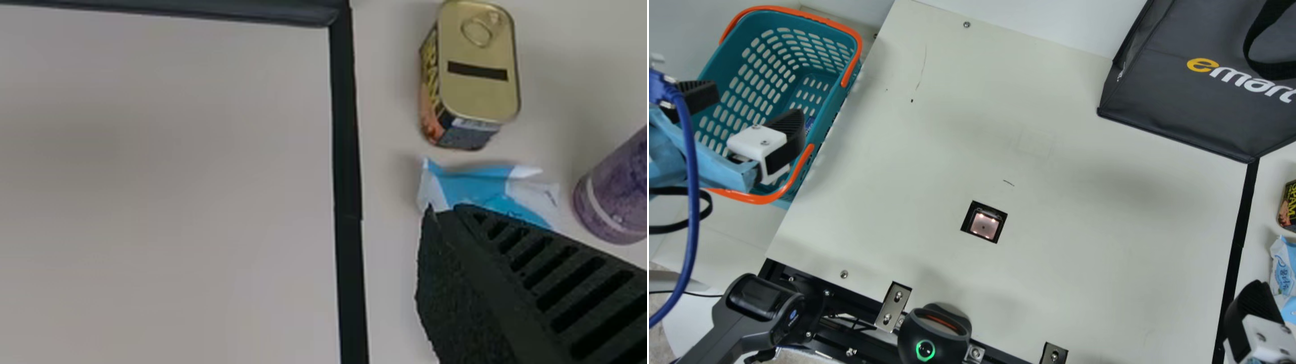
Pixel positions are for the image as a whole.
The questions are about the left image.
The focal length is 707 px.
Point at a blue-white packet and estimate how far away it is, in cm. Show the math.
Location: (492, 191)
Edges: (421, 180), (562, 201)
Size in the image = √((562 - 421)² + (201 - 180)²) = 143 px
True size ≈ 8.7 cm
Distance from the camera = focal length · true size / size in the image = 707 · 8.7 / 143 = 43.0 cm
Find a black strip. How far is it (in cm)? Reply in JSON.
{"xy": [355, 293], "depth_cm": 45.1}
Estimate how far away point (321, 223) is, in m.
0.470
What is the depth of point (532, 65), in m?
0.538
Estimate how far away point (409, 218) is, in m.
0.476
